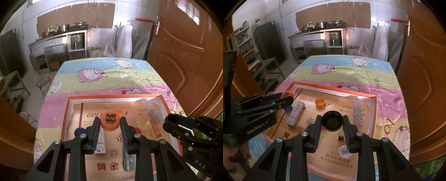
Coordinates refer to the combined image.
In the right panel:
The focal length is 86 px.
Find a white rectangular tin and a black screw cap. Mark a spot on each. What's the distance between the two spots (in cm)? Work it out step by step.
White rectangular tin: at (295, 113), depth ≈ 22.7 cm
Black screw cap: at (332, 121), depth ≈ 11.8 cm
Difference across the image ≈ 10.7 cm
Depth difference = 22.7 - 11.8 = 10.9 cm
Total distance = sqrt(difference across the image^2 + depth difference^2) = sqrt(10.7^2 + 10.9^2) = 15.3 cm
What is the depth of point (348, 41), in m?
1.63
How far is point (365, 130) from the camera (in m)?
0.19
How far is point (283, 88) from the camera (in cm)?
34.1
